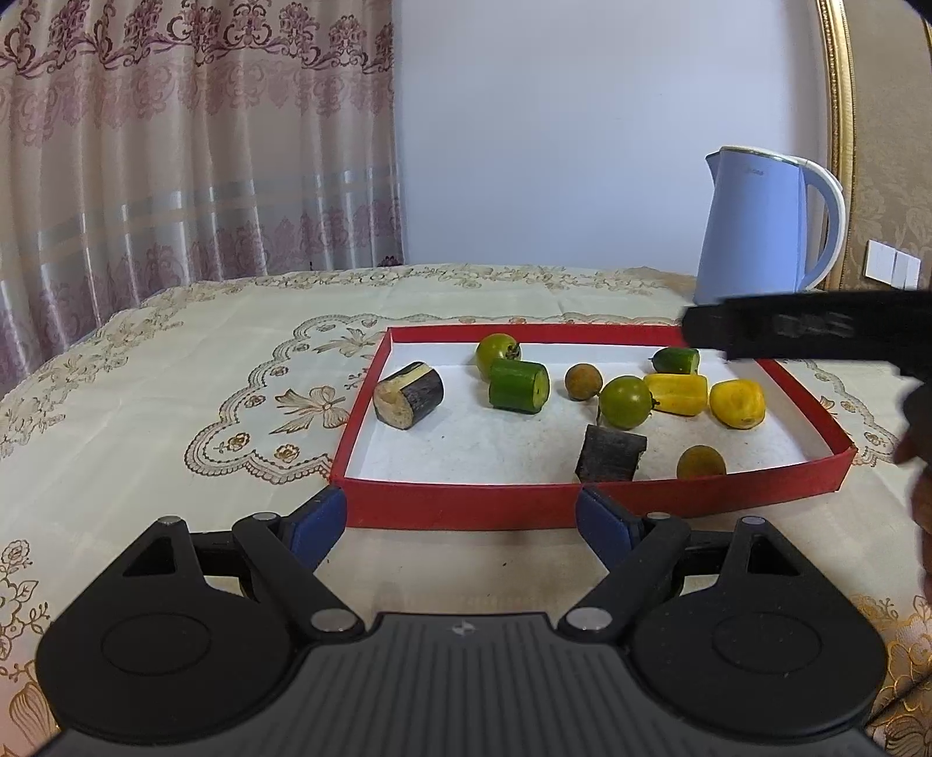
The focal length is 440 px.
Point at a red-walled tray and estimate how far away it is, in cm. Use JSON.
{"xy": [363, 402], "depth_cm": 26.2}
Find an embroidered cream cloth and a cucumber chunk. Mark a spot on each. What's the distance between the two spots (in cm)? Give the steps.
Embroidered cream cloth: pixel (175, 378), depth ≈ 35.3 cm
Cucumber chunk: pixel (519, 386), depth ≈ 27.9 cm
Difference across the image ≈ 31.1 cm
Depth difference = 35.3 - 27.9 = 7.4 cm
Distance = √(difference across the image² + depth difference²) = √(31.1² + 7.4²) = 32.0 cm
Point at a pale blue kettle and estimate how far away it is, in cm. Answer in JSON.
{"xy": [758, 227], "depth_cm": 41.6}
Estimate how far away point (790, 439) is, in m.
0.25
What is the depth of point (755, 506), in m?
0.20
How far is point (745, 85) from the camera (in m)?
0.70
